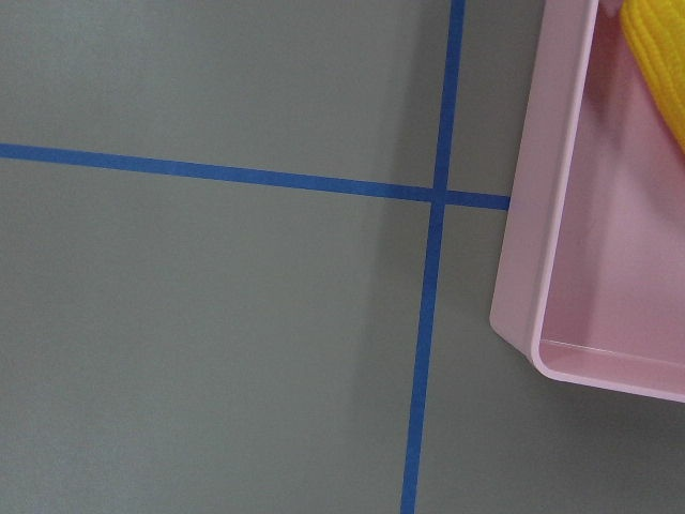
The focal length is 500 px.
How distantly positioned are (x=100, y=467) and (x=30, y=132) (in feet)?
0.790

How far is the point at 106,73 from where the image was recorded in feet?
1.148

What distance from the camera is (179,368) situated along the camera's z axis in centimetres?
35.0

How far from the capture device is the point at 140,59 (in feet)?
1.149

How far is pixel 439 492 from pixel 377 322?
12.7 cm

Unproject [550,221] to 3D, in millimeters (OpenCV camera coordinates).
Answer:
(107, -20, 257)

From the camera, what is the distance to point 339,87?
35.1cm

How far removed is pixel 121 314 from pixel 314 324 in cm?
13.5

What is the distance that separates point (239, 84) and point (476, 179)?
7.11 inches

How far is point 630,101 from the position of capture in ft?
1.156

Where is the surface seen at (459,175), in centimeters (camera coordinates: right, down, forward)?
(8.2, -6.0, 35.2)

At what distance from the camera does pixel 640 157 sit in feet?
1.154

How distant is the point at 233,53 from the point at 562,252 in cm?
27.1

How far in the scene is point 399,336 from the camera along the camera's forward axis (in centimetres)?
35.1

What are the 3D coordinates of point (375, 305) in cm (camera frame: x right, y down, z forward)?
(2.3, 3.2, 35.1)

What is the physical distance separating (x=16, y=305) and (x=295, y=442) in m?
0.219

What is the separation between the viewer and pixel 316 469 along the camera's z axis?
1.148 ft

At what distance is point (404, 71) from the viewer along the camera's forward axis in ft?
1.155
